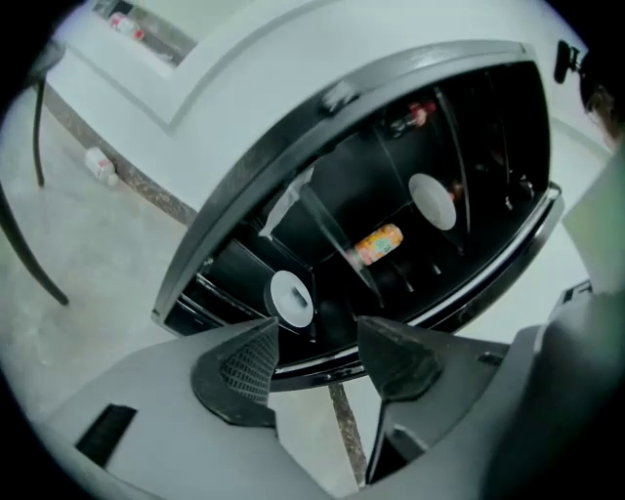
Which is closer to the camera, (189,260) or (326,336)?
(189,260)

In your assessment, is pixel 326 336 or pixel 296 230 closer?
pixel 326 336

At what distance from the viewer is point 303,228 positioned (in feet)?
1.469

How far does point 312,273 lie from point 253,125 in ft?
1.634

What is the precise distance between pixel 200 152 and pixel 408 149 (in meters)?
0.571

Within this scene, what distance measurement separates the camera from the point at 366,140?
28.6 centimetres

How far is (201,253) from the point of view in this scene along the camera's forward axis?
0.130 m

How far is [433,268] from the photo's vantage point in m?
0.269

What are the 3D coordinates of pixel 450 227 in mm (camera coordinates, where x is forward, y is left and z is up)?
(252, -294, 48)

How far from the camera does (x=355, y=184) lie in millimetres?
357

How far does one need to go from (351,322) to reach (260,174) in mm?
350

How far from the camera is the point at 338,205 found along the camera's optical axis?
0.392 metres

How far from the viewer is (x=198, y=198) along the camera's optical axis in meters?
0.409

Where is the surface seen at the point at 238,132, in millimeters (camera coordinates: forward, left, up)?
(320, 211, 324)

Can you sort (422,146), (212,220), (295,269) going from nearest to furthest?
(212,220)
(422,146)
(295,269)

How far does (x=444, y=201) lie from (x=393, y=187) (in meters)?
0.154

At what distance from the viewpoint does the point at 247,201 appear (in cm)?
10.8

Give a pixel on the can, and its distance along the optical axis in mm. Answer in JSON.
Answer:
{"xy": [378, 244], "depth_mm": 323}
